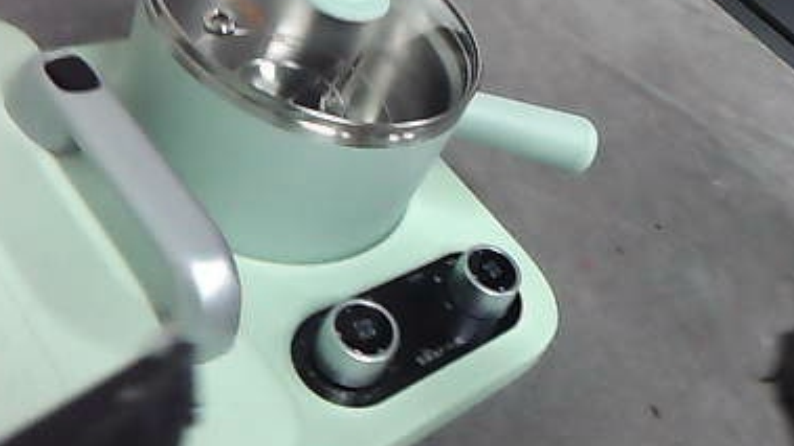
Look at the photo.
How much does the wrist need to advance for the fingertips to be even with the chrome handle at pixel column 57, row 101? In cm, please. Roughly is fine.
23 cm
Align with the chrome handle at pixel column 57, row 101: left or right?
Left
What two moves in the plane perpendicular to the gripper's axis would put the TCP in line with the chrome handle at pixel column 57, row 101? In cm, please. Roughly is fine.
Left 16 cm / down 4 cm
